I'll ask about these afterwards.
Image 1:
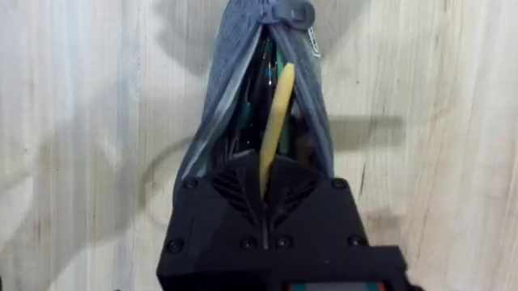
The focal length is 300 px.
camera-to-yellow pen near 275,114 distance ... 18.5 cm.
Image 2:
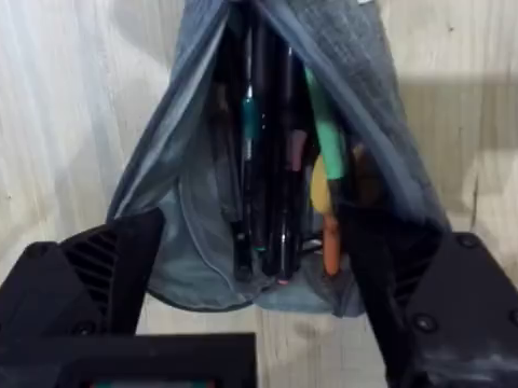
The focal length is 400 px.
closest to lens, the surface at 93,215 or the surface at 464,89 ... The surface at 464,89.
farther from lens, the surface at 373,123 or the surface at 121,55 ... The surface at 121,55.
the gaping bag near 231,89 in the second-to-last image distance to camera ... 21.2 cm.
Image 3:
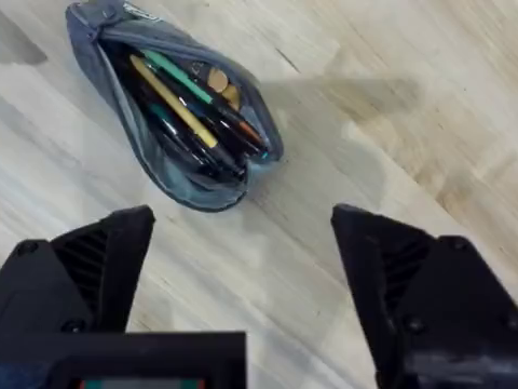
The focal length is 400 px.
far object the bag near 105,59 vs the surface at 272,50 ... The surface at 272,50.
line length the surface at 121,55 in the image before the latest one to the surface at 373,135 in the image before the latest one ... 18.2 cm.
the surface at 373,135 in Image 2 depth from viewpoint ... 17.3 cm.
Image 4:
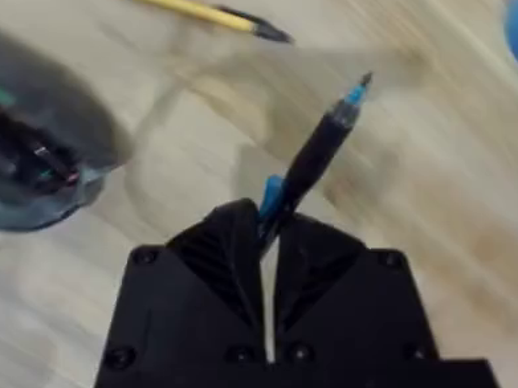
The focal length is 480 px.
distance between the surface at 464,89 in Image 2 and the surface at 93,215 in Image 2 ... 26.6 cm.
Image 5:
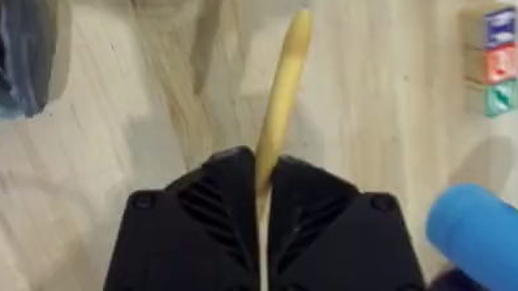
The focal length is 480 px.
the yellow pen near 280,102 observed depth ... 18.9 cm.
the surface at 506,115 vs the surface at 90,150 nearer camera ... The surface at 90,150.
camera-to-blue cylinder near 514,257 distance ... 37.3 cm.
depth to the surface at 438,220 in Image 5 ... 44.0 cm.
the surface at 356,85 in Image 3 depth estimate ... 40.2 cm.
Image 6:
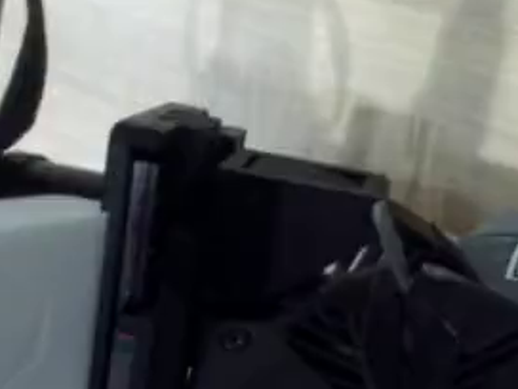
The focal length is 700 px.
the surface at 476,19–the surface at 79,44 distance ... 25.6 cm.
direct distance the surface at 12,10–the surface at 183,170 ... 34.1 cm.
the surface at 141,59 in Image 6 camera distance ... 42.5 cm.
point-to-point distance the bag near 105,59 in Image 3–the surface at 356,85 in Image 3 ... 23.9 cm.
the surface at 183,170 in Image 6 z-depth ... 20.0 cm.
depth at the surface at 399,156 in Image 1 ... 28.4 cm.
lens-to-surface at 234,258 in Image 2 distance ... 23.5 cm.
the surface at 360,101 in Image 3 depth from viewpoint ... 40.6 cm.
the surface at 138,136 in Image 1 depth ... 29.9 cm.
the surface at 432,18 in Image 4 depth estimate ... 40.7 cm.
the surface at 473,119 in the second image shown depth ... 21.0 cm.
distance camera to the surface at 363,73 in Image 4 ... 41.2 cm.
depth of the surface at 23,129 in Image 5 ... 31.9 cm.
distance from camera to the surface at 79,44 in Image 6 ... 45.7 cm.
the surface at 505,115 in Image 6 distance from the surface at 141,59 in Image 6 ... 22.1 cm.
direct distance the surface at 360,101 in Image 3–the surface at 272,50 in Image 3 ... 10.2 cm.
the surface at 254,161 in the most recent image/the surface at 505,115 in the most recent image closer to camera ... The surface at 254,161 in the most recent image.
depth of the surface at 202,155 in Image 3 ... 39.1 cm.
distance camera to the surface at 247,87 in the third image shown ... 32.3 cm.
